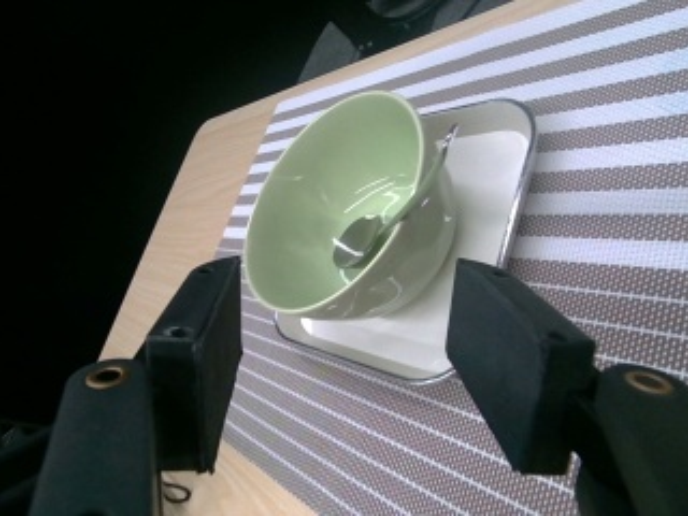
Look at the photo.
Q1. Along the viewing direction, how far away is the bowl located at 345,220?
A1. 29.2 cm.

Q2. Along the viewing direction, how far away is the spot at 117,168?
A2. 110.5 cm.

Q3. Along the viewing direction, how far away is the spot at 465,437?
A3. 20.9 cm.

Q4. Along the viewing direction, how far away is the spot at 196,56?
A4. 123.3 cm.

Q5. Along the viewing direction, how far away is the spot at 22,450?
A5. 6.2 cm.

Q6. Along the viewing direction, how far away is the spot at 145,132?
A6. 114.7 cm.

